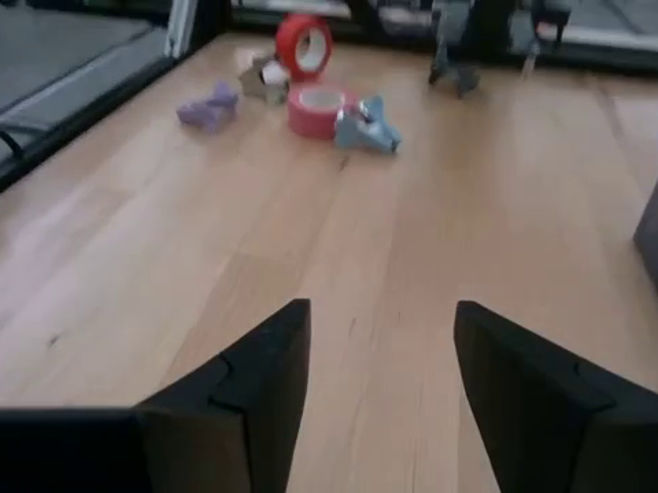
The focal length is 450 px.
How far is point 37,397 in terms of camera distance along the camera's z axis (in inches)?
8.18

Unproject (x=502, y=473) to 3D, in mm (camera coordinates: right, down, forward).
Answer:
(32, 42, 81)

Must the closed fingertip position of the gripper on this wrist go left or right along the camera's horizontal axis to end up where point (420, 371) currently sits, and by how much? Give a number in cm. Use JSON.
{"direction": "right", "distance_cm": 3.1}

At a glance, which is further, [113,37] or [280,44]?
[113,37]

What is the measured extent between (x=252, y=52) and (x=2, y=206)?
34.7 centimetres

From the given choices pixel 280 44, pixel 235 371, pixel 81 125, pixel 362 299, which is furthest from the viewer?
pixel 280 44

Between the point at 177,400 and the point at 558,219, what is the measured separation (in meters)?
0.318

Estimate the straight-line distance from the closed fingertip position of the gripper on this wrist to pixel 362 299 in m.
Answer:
0.148

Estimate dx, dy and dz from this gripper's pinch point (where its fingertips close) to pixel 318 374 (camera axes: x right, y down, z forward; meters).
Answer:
(-0.020, 0.044, 0.110)

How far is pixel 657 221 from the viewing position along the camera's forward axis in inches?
10.78

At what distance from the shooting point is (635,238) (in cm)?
29.6

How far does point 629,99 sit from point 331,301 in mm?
446

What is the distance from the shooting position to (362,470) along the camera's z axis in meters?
0.185

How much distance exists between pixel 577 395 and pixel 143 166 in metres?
0.359

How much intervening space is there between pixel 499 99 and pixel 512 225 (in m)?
0.219

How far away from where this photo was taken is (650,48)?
0.559 m

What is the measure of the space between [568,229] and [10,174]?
1.347ft

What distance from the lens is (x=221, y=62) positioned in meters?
0.530

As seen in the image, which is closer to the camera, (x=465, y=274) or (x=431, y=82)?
(x=465, y=274)

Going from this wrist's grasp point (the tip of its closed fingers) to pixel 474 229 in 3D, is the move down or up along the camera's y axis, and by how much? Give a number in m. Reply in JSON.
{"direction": "up", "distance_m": 0.031}

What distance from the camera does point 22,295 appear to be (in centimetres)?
25.5

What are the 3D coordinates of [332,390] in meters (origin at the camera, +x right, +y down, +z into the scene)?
(0.002, 0.069, 0.212)

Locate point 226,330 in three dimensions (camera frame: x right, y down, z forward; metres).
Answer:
(-0.054, 0.045, 0.238)

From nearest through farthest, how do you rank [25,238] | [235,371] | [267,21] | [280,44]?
1. [235,371]
2. [25,238]
3. [280,44]
4. [267,21]

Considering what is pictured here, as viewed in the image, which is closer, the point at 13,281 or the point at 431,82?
the point at 13,281

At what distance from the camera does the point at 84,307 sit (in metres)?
0.249

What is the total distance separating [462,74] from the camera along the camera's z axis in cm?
48.1
